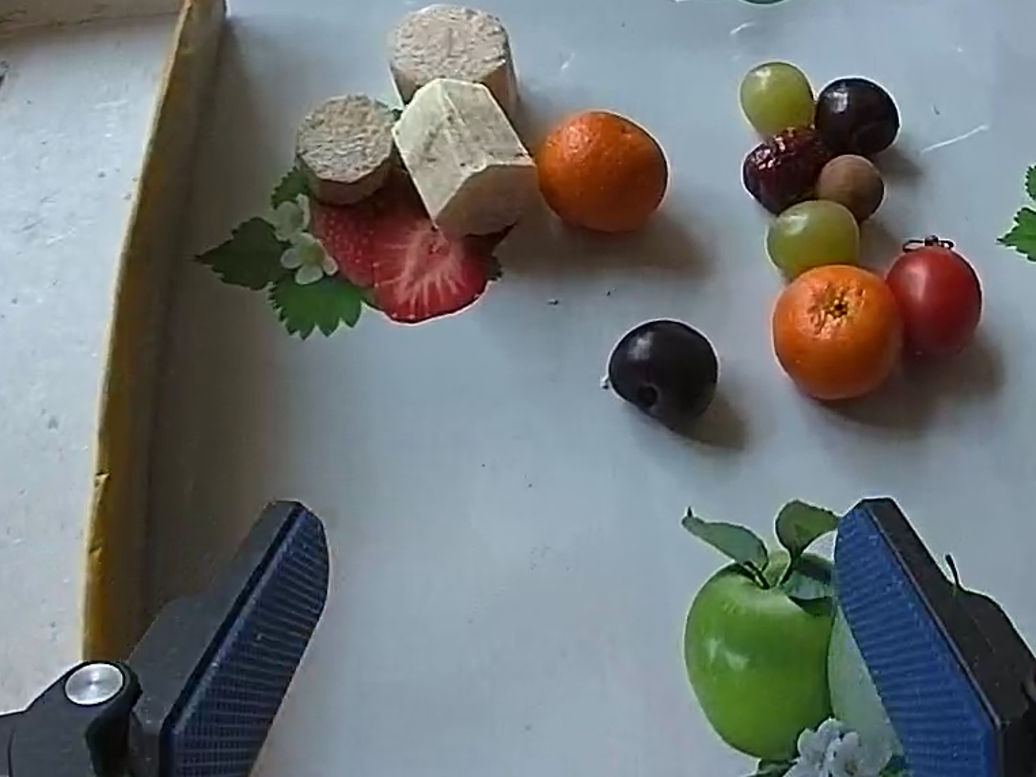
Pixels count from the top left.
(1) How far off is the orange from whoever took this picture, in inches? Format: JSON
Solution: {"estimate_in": 8.1}
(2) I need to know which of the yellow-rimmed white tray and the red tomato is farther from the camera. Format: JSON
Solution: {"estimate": "red tomato"}
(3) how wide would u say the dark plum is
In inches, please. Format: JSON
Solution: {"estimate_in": 1.1}
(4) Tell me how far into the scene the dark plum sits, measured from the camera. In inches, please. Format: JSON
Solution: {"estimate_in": 8.1}
